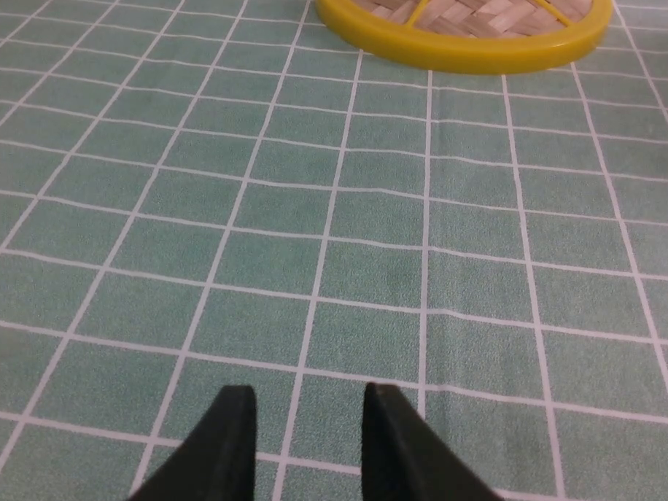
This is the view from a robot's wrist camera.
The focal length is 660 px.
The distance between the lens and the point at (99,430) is 0.22 metres.
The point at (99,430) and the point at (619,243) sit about 0.25 metres from each other.
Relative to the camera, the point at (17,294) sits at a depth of 0.27 metres.
